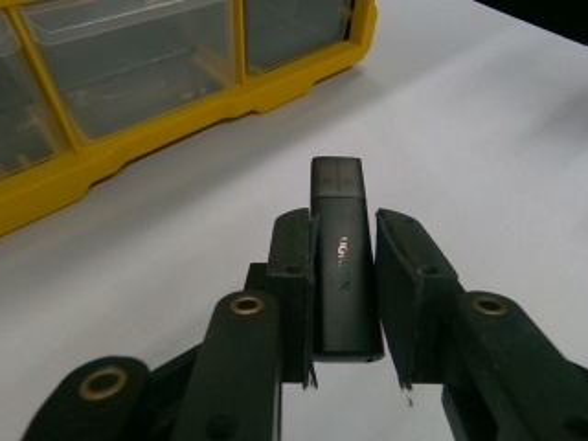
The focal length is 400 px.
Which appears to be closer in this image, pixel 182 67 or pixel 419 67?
pixel 182 67

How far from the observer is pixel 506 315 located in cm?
6.6

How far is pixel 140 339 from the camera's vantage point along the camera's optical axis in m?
0.19

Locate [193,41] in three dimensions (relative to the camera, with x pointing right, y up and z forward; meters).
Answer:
(-0.062, 0.110, 0.246)

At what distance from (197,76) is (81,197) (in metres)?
0.11

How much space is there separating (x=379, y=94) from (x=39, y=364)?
30.3cm

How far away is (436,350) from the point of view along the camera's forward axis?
71mm

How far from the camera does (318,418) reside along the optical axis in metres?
0.17

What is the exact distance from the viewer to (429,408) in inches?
7.05

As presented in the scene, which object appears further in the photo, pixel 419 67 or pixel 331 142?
pixel 419 67

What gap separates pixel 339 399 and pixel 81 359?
0.12 m

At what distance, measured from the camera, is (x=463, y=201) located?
26.6 cm

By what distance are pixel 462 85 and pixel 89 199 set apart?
1.059ft

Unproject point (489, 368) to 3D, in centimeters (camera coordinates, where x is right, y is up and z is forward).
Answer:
(2.7, -2.1, 5.4)

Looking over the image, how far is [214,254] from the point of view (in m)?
0.23

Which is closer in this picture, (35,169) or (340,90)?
(35,169)

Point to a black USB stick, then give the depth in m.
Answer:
(339, 267), 0.089 m

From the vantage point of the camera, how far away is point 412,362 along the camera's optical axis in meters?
0.07
